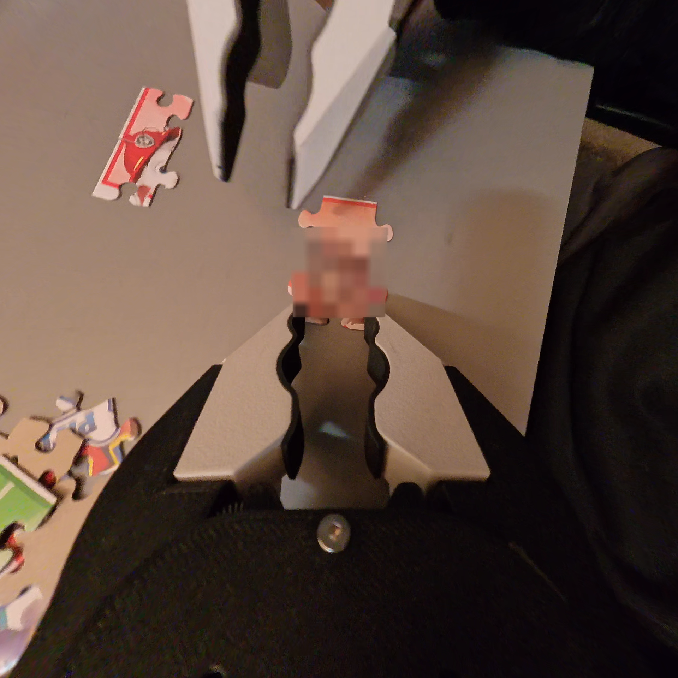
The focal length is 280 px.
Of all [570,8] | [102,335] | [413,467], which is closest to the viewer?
[413,467]

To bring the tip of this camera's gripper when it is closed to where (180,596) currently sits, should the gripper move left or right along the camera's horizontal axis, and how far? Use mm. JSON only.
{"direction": "left", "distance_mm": 24}

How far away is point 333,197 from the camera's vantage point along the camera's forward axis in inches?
6.62

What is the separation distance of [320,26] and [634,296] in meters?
0.26

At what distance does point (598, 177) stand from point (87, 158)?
396 millimetres

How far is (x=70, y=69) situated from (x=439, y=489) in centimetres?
30.4

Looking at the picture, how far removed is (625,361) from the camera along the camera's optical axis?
0.15m

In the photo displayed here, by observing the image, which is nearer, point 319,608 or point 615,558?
point 319,608

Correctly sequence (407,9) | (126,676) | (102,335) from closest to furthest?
(126,676), (407,9), (102,335)

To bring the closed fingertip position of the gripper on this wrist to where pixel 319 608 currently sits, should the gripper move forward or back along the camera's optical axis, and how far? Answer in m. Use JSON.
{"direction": "back", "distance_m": 0.111}

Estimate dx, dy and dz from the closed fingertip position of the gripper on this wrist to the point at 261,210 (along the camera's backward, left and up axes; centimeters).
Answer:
(-1.2, 4.5, 6.0)

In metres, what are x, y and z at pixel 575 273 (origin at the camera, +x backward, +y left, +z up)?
(-0.198, -0.164, 0.045)

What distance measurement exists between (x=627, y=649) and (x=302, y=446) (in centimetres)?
10.5

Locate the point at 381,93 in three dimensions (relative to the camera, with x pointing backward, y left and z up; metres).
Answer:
(-0.185, -0.028, 0.160)

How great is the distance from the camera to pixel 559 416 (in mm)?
171

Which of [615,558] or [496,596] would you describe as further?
[615,558]

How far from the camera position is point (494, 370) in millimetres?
149

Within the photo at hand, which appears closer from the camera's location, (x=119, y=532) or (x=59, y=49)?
(x=119, y=532)

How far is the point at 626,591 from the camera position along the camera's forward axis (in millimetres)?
142

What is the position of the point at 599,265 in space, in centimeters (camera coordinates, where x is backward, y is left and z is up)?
(-18.5, -16.9, 4.8)

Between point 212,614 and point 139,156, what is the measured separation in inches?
8.68

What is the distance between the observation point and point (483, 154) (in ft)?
0.58

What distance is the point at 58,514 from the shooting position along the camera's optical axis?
12.6 centimetres

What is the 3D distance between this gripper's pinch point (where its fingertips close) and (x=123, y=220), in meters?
0.13

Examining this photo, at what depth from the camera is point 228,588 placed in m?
0.04

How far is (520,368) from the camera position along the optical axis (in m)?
0.15

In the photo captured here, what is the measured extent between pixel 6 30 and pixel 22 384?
23.6 centimetres
